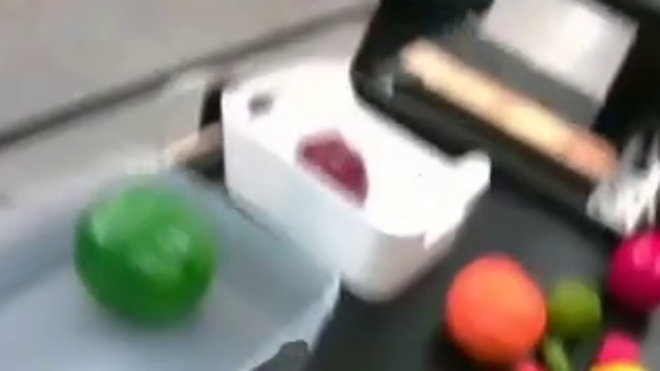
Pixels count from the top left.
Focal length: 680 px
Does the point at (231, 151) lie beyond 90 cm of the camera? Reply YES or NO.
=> NO
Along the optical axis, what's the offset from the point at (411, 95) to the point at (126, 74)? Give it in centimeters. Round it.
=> 155 cm
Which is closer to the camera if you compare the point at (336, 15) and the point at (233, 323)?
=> The point at (233, 323)
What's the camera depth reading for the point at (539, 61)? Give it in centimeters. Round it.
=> 299 cm
